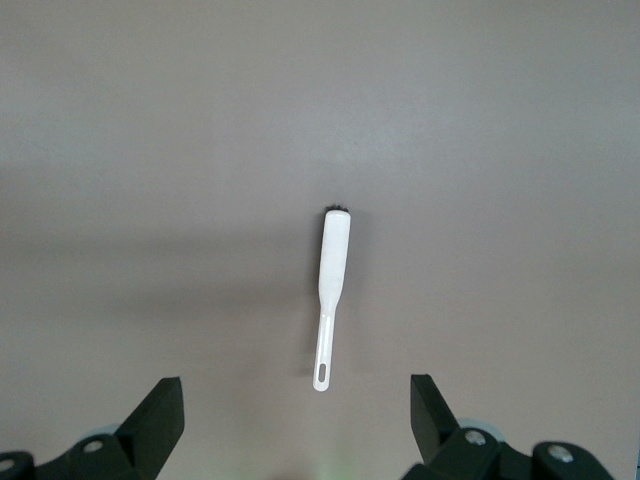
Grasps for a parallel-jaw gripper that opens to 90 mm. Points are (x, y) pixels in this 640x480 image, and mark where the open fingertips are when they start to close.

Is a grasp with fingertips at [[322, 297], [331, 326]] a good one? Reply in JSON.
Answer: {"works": false, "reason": "too_narrow"}

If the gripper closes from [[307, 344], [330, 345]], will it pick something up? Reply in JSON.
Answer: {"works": false, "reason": "off_balance"}

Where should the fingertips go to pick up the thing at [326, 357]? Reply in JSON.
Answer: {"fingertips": [[311, 290], [345, 293]]}

